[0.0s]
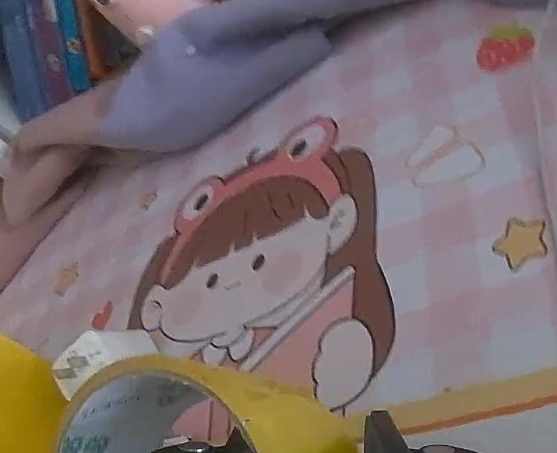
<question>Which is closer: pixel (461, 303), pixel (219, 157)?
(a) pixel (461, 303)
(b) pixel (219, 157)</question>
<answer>a</answer>
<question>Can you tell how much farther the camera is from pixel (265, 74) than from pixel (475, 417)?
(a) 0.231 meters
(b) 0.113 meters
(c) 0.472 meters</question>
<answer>a</answer>
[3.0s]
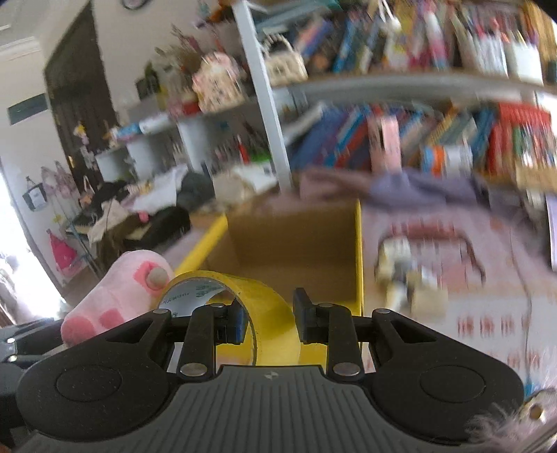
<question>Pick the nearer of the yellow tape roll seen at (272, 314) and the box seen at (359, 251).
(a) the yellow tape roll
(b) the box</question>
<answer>a</answer>
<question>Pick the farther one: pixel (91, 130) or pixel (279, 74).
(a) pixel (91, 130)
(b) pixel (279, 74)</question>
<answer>a</answer>
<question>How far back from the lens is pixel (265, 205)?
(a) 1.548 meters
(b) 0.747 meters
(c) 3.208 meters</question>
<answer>b</answer>
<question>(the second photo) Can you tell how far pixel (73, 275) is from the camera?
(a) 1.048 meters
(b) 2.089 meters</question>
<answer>b</answer>
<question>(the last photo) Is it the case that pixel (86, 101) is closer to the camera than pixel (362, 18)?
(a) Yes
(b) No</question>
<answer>b</answer>
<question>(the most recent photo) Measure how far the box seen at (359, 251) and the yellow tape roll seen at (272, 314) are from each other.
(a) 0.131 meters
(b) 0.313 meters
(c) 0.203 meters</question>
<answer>c</answer>
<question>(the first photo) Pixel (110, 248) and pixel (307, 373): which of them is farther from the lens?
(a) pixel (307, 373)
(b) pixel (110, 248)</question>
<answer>b</answer>
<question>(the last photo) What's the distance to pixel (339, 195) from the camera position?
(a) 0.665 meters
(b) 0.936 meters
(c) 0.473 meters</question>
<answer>a</answer>
